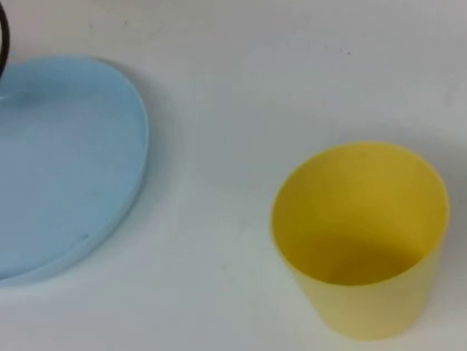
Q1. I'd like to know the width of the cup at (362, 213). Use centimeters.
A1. ~7.8 centimeters

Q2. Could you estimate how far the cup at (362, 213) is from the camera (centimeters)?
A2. ~35.8 centimeters

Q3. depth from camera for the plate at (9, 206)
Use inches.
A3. ~18.4 inches

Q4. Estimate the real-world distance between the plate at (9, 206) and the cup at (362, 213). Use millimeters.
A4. ~246 millimeters

